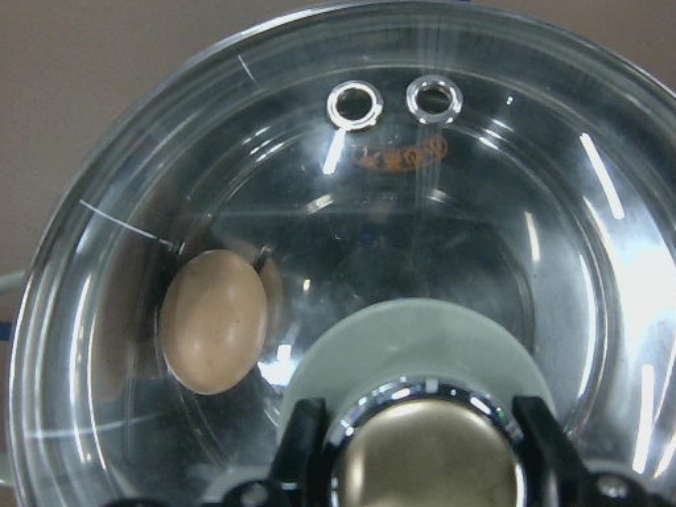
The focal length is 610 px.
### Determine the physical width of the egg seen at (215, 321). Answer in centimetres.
4.3 centimeters

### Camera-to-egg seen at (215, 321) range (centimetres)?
24.4 centimeters

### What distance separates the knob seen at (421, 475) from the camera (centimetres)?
12.5 centimeters

